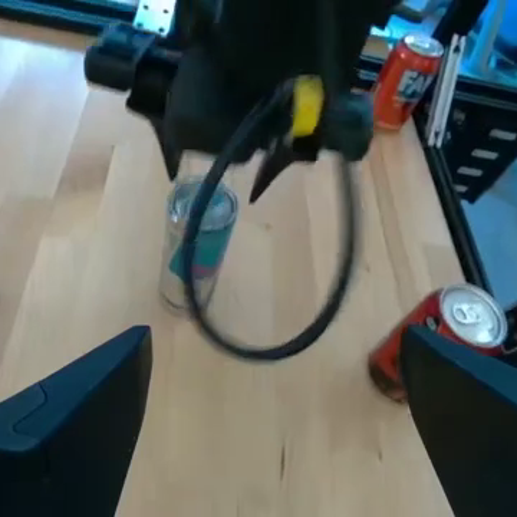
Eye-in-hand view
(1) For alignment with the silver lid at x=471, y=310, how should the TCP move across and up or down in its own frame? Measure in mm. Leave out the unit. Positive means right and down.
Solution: 175, 99
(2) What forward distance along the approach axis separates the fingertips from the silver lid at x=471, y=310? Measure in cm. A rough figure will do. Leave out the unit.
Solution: 22
